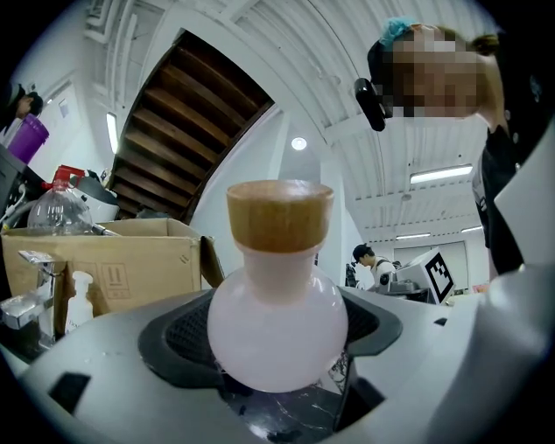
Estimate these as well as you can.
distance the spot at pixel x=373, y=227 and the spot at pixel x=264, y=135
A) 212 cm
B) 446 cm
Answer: B
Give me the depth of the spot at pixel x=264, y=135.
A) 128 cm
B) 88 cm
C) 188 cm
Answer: A
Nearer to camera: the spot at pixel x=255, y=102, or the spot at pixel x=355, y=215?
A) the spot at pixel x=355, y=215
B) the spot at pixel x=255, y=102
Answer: B
